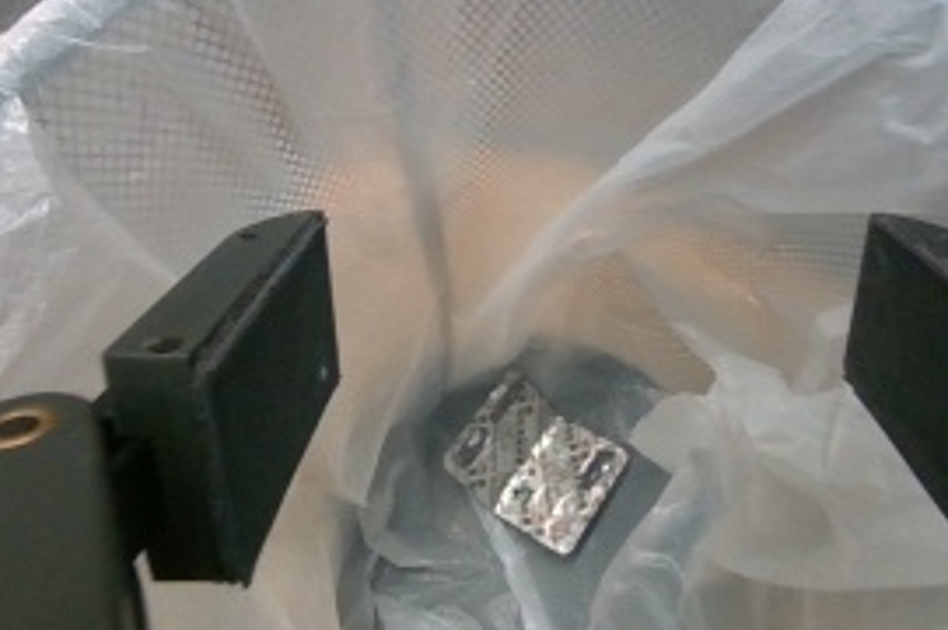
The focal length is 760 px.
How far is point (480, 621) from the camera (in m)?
0.332
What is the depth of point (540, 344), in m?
0.370
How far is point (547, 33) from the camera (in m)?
0.203
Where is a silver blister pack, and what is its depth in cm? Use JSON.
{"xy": [533, 463], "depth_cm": 35.5}
